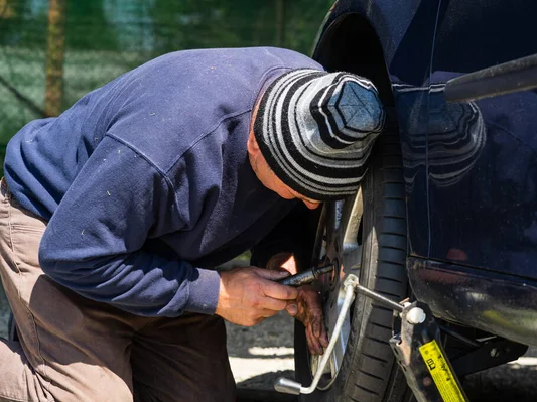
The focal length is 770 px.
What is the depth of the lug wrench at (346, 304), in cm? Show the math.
Opposite edges: (357, 276), (279, 392)
Physical span across the view ≈ 31.6 cm
Apparent span = √((357 − 279)² + (392 − 276)²) = 140 px
Depth = focal length × physical span / apparent span = 770 × 31.6 / 140 = 173.8 cm
